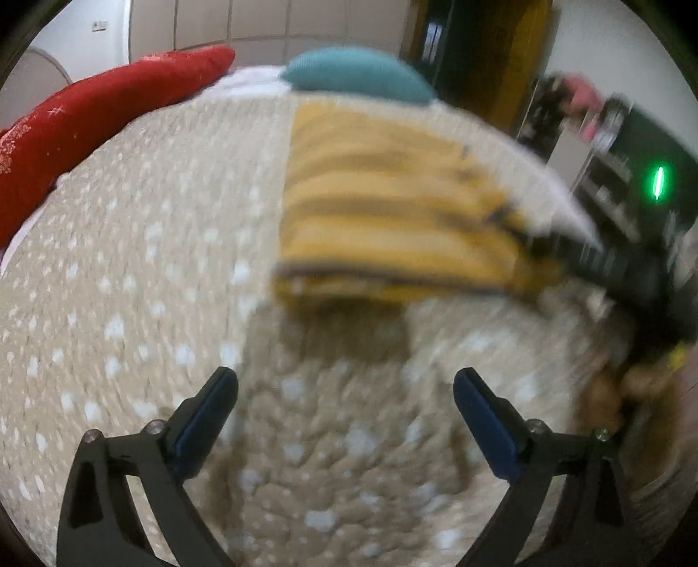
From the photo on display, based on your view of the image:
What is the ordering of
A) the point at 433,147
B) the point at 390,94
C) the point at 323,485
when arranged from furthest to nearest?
the point at 390,94, the point at 433,147, the point at 323,485

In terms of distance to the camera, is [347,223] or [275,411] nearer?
[275,411]

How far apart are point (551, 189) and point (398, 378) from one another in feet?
1.643

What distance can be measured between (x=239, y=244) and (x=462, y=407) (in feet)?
0.558

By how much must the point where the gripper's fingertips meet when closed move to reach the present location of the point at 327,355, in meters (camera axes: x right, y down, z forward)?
(-0.009, -0.002, 0.004)

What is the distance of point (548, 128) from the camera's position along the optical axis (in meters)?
1.349

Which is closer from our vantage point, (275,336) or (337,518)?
(337,518)

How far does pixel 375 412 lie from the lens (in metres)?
0.118

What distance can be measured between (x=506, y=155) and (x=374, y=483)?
58.8 cm

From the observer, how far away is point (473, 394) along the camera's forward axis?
87mm

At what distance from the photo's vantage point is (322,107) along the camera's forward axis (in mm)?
276

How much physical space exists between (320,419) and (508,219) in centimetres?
17.9

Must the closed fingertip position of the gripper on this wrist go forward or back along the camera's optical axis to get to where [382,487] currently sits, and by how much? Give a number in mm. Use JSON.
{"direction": "back", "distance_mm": 35}

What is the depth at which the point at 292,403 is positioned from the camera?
11.7 cm

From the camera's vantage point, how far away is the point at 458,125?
0.507m

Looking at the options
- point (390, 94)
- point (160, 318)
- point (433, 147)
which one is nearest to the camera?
point (160, 318)

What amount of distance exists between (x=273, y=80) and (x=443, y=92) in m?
2.743

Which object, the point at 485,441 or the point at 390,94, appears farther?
the point at 390,94

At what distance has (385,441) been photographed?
110mm

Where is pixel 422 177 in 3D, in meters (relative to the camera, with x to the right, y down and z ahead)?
(0.050, -0.075, 0.159)

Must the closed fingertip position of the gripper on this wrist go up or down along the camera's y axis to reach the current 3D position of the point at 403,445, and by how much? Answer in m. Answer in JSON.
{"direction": "down", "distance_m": 0.037}

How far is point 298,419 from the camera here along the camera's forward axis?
0.112m

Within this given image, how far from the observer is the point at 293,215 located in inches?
5.62

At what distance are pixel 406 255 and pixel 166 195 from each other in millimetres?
240

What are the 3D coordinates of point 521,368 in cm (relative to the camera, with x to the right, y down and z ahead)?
(11.5, 5.0, 14.3)

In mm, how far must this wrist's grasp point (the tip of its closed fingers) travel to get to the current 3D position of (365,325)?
27

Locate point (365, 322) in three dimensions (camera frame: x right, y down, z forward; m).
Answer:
(0.011, 0.017, 0.150)
